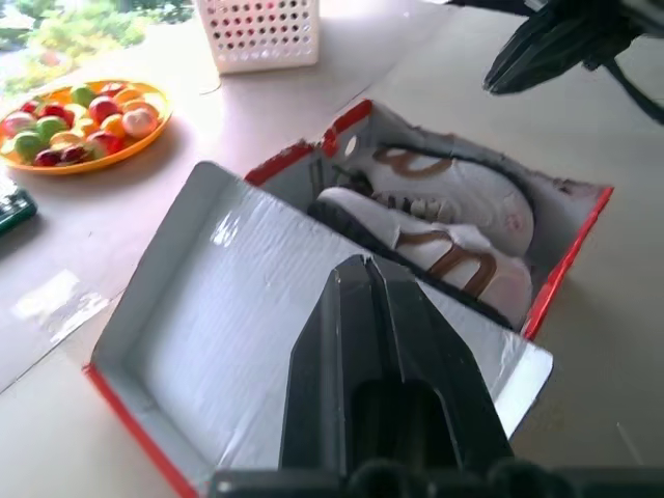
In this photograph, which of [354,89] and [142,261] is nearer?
[142,261]

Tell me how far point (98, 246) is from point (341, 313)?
33.7 cm

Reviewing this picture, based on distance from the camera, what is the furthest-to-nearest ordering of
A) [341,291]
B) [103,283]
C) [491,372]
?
[103,283], [491,372], [341,291]

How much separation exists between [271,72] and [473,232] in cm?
43.1

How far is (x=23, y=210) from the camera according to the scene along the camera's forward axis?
36.3 centimetres

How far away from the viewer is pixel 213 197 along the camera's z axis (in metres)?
0.215

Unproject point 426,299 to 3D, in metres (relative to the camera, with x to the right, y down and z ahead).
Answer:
(0.017, 0.009, 0.075)

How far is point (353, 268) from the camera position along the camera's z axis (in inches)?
3.34

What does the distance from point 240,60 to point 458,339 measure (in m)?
0.553

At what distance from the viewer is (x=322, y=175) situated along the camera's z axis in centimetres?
26.7

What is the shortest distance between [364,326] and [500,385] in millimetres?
97

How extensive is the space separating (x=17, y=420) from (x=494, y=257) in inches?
11.46

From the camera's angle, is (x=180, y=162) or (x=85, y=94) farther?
(x=85, y=94)

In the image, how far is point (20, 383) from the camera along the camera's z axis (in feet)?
0.851

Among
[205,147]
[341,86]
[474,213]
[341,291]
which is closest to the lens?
[341,291]

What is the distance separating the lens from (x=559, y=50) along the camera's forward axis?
0.628 ft

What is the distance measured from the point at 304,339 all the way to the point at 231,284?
13.1 cm

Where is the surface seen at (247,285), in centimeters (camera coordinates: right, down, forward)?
(-4.0, 1.7, 19.1)

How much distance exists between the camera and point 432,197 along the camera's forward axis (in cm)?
23.6

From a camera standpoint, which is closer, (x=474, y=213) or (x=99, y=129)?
(x=474, y=213)

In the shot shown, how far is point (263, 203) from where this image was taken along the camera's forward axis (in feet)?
0.666

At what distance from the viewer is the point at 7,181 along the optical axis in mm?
388

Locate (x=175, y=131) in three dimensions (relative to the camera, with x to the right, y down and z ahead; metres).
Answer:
(-0.176, -0.133, 0.456)
